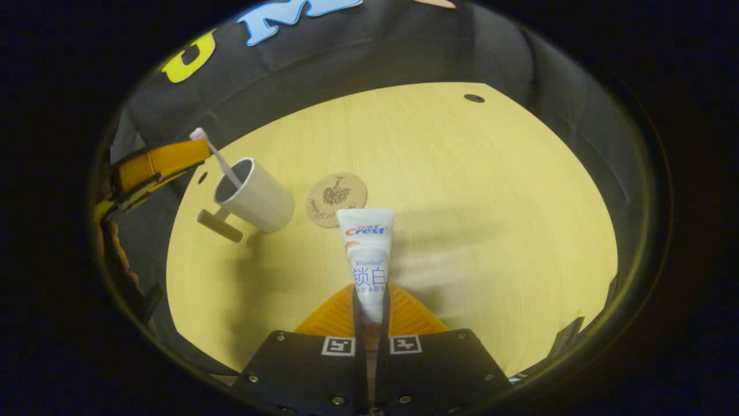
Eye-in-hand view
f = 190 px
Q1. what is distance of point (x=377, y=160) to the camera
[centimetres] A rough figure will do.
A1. 29

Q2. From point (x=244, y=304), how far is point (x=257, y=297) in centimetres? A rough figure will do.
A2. 4

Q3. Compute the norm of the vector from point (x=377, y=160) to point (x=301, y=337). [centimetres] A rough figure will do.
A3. 28

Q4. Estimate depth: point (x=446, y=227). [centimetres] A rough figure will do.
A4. 21

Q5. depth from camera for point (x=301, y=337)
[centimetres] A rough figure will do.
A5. 6

